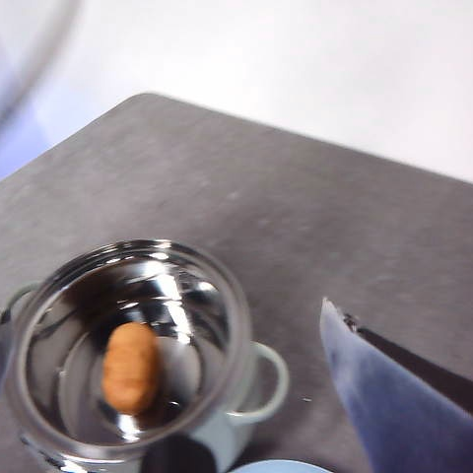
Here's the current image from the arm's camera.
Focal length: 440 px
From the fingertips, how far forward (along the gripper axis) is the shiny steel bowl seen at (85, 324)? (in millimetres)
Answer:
about 334 millimetres
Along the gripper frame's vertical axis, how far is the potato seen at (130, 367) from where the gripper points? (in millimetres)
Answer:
202 millimetres down
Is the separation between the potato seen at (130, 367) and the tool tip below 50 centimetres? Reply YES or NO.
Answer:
YES
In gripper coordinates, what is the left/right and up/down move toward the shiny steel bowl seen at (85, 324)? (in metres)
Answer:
0.101 metres left / 0.215 metres down
